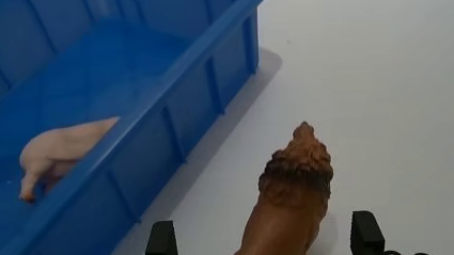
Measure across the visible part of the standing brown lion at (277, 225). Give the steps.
Actual size ≈ 3.2 cm
Edges: (250, 214), (313, 241)
Size in pixels = √((313 − 250)² + (241 − 214)²) = 69 px
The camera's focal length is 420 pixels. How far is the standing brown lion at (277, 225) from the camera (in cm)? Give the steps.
Depth = focal length × actual size / size in pixels = 420 × 3.2 / 69 = 19.5 cm
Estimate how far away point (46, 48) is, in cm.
33.6
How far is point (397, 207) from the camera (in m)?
0.242
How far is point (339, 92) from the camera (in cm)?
30.7
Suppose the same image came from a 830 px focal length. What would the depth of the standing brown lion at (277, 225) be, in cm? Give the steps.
Depth = focal length × actual size / size in pixels = 830 × 3.2 / 69 = 38.5 cm
